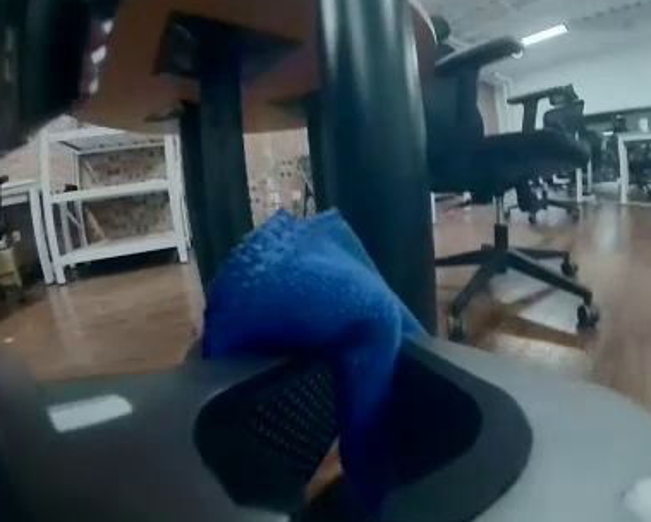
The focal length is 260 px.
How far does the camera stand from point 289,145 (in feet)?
8.654

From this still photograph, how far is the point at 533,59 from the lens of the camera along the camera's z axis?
9.223ft

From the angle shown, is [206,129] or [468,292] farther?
[468,292]

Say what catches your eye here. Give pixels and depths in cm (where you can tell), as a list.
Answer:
- pole (368, 79)
- blue cloth (304, 296): 8.1 cm

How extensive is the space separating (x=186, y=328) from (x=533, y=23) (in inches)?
220.63

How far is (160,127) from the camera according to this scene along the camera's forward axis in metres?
0.783

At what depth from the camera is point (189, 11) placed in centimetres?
24.3

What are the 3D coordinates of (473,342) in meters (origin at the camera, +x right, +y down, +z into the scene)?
(0.386, 0.236, 0.634)

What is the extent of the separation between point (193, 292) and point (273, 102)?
1.109 m

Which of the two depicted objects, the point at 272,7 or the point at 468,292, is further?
the point at 468,292

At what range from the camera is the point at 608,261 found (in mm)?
769

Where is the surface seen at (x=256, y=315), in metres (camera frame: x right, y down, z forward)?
(-0.021, 0.017, 0.082)

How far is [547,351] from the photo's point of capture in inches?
19.85

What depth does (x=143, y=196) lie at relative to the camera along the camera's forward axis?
2.151m

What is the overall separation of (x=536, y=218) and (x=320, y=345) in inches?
97.52

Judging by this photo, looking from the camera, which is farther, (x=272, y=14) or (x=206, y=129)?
(x=206, y=129)

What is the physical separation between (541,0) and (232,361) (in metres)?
4.649

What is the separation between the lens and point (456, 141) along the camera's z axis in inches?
22.87
